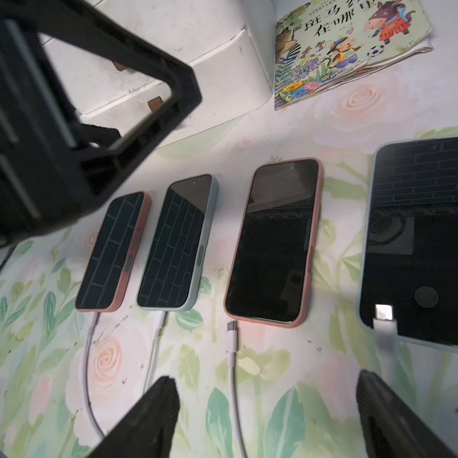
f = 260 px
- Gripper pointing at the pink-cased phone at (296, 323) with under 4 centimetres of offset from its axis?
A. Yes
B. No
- B. No
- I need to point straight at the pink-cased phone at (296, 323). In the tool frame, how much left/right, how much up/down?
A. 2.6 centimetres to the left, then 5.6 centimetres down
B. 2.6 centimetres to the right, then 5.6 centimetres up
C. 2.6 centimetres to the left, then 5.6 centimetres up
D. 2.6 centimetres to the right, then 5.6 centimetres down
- D. 2.6 centimetres to the right, then 5.6 centimetres down
